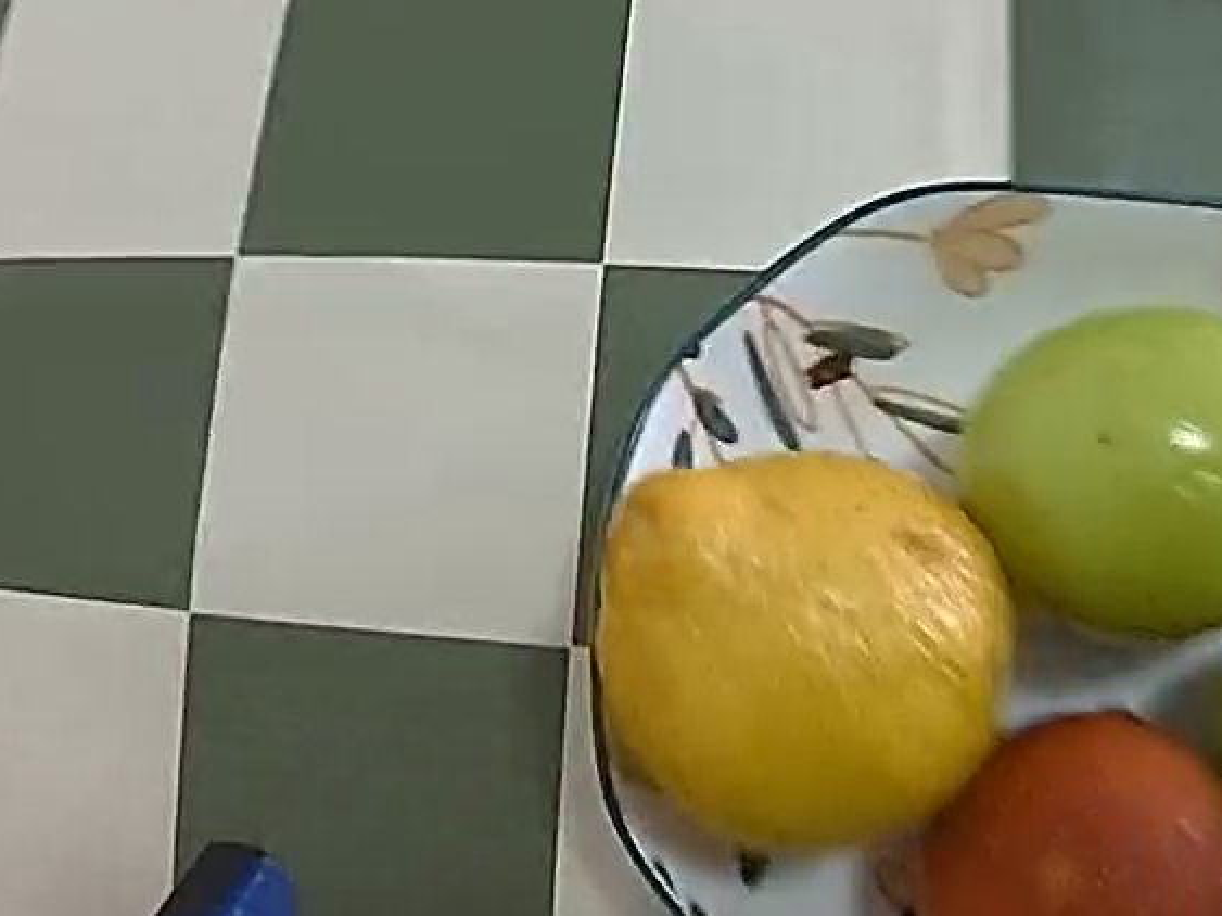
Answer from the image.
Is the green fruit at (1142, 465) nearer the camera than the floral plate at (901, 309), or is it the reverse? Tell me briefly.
The green fruit is closer.
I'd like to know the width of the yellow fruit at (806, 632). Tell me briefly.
It's about 5.9 cm across.
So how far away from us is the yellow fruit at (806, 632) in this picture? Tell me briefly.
Estimated at 17.8 cm.
